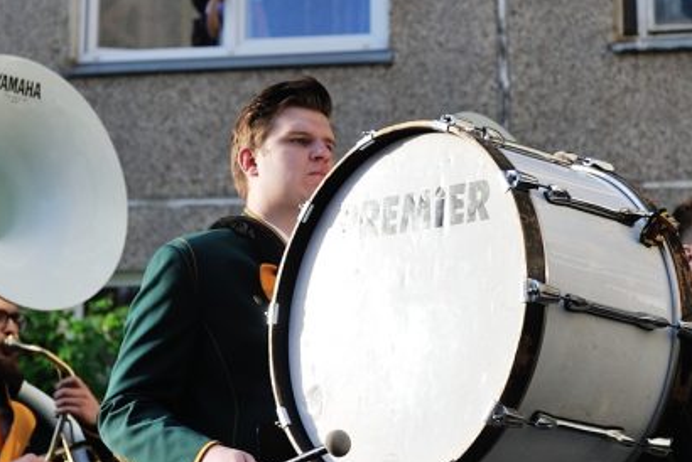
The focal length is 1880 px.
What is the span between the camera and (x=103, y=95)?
486 inches

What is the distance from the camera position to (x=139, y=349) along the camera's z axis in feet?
13.8

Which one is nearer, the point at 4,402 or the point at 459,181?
the point at 459,181

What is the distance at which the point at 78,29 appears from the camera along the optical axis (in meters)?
12.6

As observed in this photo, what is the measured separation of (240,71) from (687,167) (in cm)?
295

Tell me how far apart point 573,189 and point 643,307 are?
0.28m

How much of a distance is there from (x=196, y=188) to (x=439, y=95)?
1.68 meters

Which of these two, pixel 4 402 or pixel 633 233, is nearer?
pixel 633 233

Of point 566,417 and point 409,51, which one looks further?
point 409,51

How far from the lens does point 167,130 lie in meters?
12.3

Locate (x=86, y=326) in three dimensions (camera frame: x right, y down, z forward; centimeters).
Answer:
(-145, 53, 1062)

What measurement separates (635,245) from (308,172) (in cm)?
91

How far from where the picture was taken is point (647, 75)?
11746mm

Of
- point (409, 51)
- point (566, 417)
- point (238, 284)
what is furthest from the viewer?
point (409, 51)

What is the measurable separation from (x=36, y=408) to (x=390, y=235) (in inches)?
127

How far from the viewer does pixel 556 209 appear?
3.72m

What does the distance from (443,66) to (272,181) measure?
7575mm

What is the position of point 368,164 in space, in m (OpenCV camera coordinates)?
(0.05, -0.14, 4.00)

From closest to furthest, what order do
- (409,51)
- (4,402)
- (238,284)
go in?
(238,284) < (4,402) < (409,51)

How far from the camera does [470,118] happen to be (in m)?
4.43

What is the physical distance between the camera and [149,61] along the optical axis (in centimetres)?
1244

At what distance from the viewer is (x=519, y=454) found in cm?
358

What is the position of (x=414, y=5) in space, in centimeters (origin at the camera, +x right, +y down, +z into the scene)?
(44, -144, 1201)
